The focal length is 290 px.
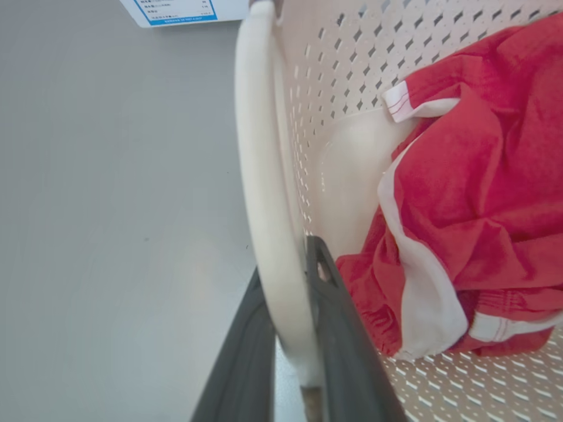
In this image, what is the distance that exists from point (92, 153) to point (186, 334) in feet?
0.70

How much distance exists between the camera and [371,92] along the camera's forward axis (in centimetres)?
20.9

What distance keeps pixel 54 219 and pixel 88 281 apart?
7.4 centimetres

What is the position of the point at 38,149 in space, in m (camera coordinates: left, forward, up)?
(0.257, 0.316, 0.065)

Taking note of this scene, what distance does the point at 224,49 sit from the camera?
0.32 metres

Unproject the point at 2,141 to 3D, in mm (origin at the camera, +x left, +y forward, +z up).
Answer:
(298, 318, 74)

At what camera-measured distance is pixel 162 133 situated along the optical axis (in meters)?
0.31

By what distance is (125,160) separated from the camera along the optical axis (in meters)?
0.31

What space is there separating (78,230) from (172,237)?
0.319 ft

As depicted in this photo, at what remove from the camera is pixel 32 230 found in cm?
30.9

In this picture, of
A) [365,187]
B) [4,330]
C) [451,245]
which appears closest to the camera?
[451,245]

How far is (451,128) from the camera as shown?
0.526 ft

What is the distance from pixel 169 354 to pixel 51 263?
0.513 feet

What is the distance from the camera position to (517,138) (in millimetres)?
159

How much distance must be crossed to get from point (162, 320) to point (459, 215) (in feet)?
0.94

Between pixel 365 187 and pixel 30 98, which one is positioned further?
pixel 30 98

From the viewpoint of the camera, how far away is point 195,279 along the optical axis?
0.986ft

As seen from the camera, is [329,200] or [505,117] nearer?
[505,117]

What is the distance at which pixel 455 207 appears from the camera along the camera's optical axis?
0.521ft

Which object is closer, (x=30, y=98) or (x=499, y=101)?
(x=499, y=101)

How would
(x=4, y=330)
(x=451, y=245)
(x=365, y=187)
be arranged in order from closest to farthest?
(x=451, y=245)
(x=365, y=187)
(x=4, y=330)

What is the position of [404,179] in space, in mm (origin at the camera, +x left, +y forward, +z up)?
(-69, 158, 18)

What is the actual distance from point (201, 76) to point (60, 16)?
17.3 centimetres
